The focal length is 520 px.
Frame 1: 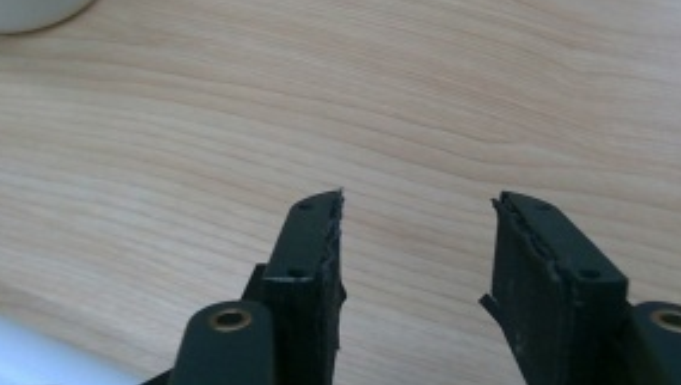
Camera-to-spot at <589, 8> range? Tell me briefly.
It's about 0.231m away.
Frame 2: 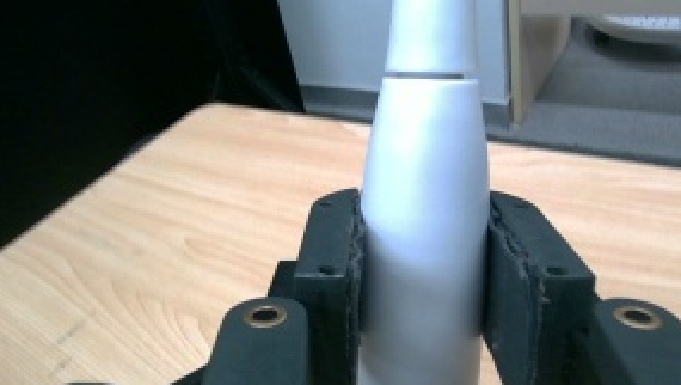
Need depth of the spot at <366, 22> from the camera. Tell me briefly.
1.495m from the camera.
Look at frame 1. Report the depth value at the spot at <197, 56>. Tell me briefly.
Depth: 0.222m.
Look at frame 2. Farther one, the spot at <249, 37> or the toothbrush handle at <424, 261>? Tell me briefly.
Probably the spot at <249, 37>.
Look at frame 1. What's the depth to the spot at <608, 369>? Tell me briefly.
I'd estimate 0.072m.
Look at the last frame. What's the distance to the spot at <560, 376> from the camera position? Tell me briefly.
About 0.075m from the camera.
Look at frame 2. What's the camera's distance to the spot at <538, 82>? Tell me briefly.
Approximately 1.507m.
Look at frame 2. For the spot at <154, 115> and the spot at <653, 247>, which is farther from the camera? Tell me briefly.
the spot at <154, 115>
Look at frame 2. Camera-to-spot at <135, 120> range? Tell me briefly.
It's roughly 1.203m from the lens.
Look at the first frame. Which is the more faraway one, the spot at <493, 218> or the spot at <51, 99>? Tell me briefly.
Farther: the spot at <51, 99>
